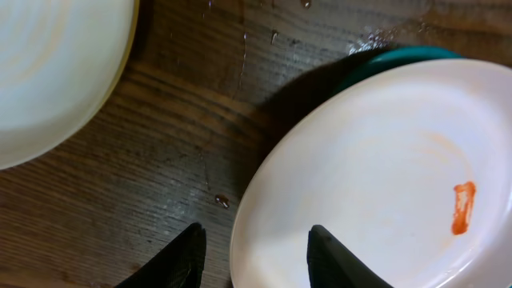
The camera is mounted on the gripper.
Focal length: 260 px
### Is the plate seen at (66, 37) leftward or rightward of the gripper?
Left

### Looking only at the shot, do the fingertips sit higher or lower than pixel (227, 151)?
Lower

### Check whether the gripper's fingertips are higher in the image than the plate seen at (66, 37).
No

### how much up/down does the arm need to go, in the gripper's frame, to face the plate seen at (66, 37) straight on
Up: 6.4 cm

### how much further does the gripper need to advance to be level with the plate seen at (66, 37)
7.1 cm

